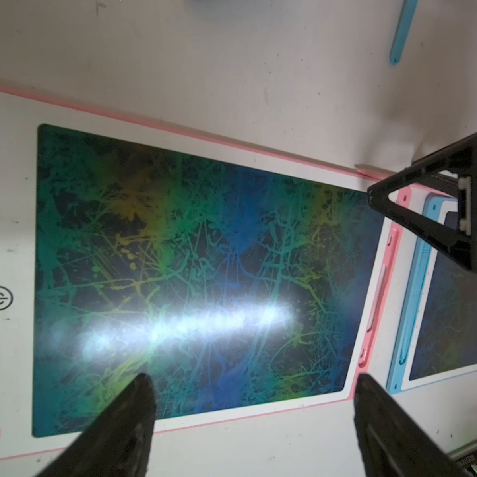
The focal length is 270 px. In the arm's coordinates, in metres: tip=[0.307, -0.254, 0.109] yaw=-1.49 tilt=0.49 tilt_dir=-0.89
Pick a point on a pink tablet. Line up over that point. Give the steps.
Pink tablet: at (204, 268)
Spot straight below the gripper: (198, 292)
Error right in the picture: about 0.004 m
Error up in the picture: about 0.015 m
Picture right, in the arm's axes = (cos(yaw), sin(yaw)) = (cos(-1.49), sin(-1.49)) = (0.081, -0.997)
Picture up, in the arm's axes = (-sin(yaw), cos(yaw)) = (0.997, 0.081)
Move = error right * picture right + error up * picture up = 0.004 * (0.081, -0.997) + 0.015 * (0.997, 0.081) = (0.015, -0.003) m
New position = tip + move = (0.307, -0.254) + (0.015, -0.003) = (0.322, -0.257) m
Distance to move = sqrt(0.015^2 + (-0.003)^2) = 0.015 m
Lined up already (within 0.02 m)? 0.015 < 0.02, so yes
